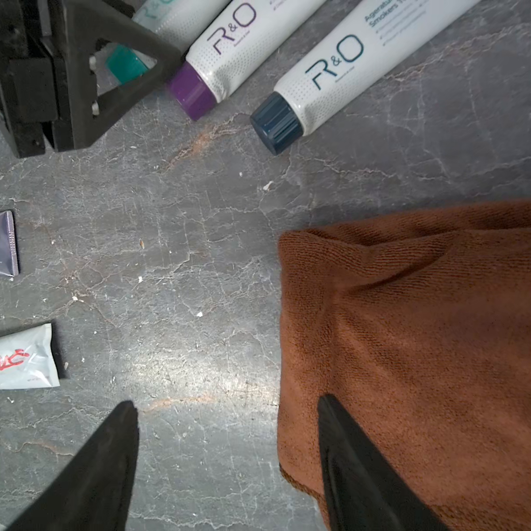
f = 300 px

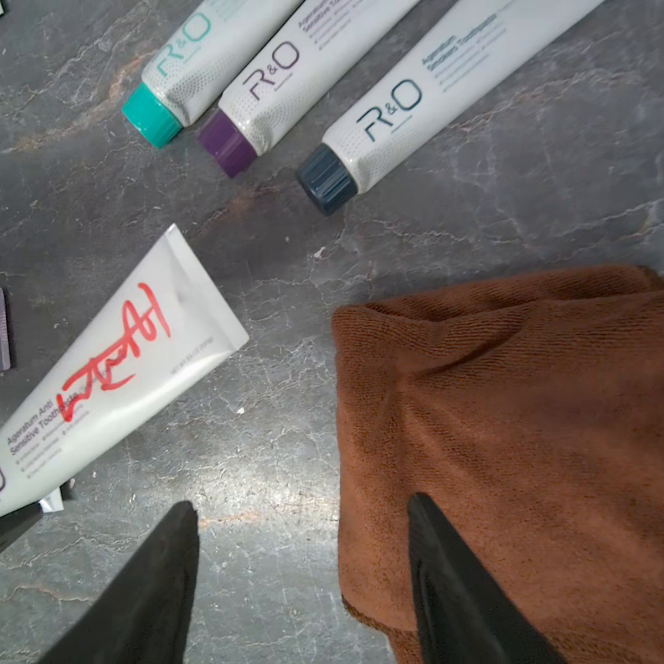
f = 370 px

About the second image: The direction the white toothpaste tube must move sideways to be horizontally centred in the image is left.
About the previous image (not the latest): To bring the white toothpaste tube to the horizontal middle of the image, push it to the left.
